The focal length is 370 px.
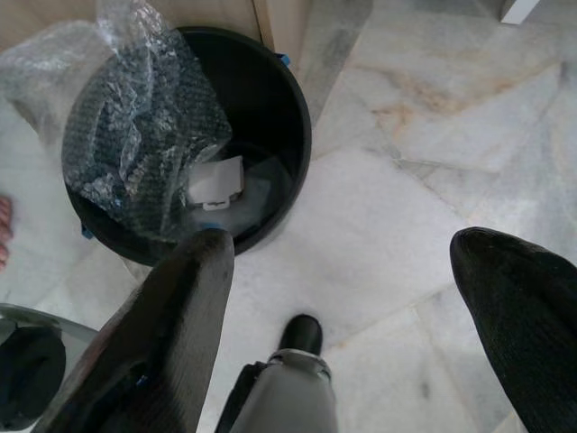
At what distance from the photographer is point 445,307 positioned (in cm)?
62.0

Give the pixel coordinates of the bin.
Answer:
(270, 107)

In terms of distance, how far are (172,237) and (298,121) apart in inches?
9.76

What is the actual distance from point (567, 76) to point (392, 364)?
0.600 m

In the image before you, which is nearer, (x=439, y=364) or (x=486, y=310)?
(x=486, y=310)

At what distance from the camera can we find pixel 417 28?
67.6 cm

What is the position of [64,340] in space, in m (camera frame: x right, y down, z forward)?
(-0.206, 0.119, 0.337)

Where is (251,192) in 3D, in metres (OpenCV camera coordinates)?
(-0.063, -0.035, 0.642)

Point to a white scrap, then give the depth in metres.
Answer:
[216,181], 0.626 metres

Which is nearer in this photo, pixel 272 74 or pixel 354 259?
pixel 272 74

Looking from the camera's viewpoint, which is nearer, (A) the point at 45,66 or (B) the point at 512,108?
(A) the point at 45,66

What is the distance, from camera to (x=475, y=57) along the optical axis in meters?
0.666

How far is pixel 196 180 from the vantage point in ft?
2.025

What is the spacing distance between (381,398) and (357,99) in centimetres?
52.6

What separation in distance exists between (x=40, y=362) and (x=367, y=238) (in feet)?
1.606

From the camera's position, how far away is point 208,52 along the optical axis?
46.0 centimetres

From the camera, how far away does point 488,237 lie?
90 millimetres

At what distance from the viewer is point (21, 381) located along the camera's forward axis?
0.292 metres

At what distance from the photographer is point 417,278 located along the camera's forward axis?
628 millimetres
